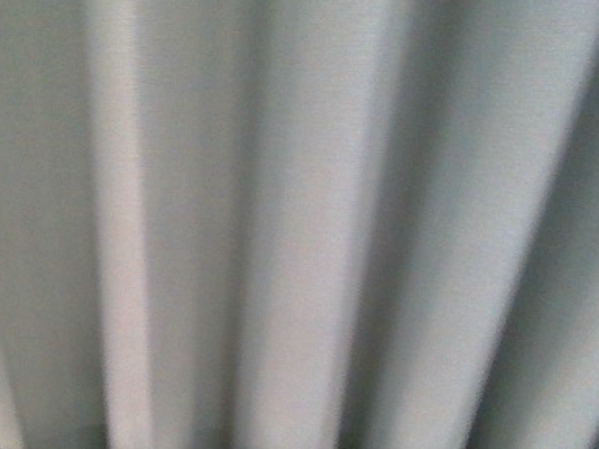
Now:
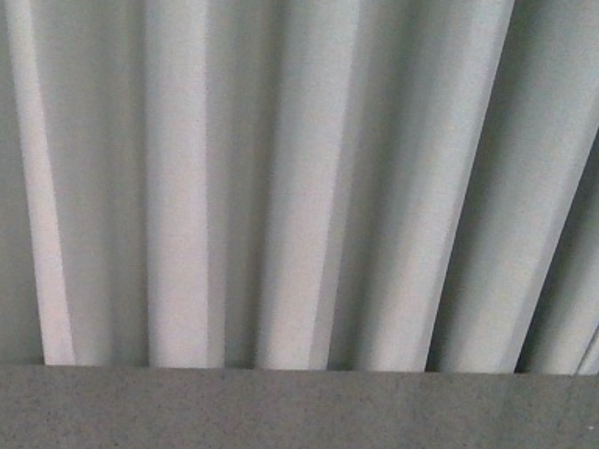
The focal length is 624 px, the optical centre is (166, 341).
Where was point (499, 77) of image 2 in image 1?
out of view
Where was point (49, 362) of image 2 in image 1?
[116, 446]
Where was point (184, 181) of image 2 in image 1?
[312, 235]
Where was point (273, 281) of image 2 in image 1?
[407, 353]
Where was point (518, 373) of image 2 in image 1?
out of view
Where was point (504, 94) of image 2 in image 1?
out of view
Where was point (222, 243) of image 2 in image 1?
[349, 309]
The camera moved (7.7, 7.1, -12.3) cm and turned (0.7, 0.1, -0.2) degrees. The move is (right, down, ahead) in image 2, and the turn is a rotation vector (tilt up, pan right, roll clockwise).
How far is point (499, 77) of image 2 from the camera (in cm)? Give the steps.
In image 1: out of view, so can't triangulate
Estimated depth ≈ 49.7 cm
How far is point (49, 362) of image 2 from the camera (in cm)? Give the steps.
In image 1: (116, 446)
Lens distortion: small
Without the rotation = (116, 446) rotated by (-0.7, -0.1, 0.2) degrees = (114, 454)
Shift in y = 454 - 362 = 92 px
Pixels from centre = 454 - 341 = 113 px
Depth = (focal length × move down - pixels from centre × move ahead) / shift = (624 × 7.1 - 113 × (-12.3)) / 92 = (4430.4 - (-1389.9)) / 92 = 5820.3 / 92 = 63.3 cm
